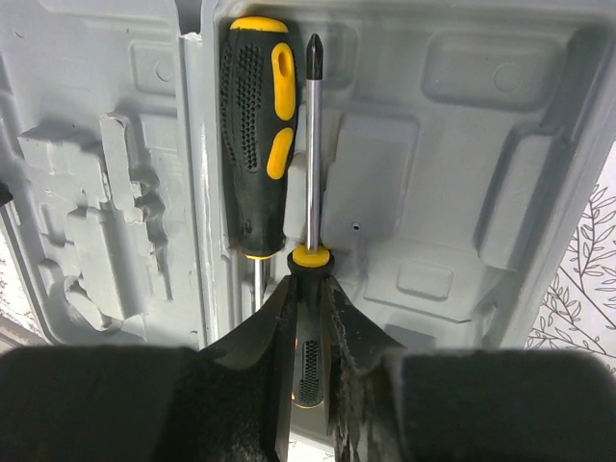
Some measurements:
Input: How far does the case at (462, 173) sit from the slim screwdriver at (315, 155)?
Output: 0.048 m
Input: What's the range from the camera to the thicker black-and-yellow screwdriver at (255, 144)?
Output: 0.125 m
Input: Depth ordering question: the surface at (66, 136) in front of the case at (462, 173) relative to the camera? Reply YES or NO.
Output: NO
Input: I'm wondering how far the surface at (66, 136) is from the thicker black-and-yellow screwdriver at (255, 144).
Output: 0.105 m
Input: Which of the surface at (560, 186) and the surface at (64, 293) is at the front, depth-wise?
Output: the surface at (560, 186)
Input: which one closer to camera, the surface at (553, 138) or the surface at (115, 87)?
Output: the surface at (553, 138)
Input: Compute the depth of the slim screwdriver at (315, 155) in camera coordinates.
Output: 0.124 m
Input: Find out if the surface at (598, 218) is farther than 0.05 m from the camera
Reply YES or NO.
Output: YES
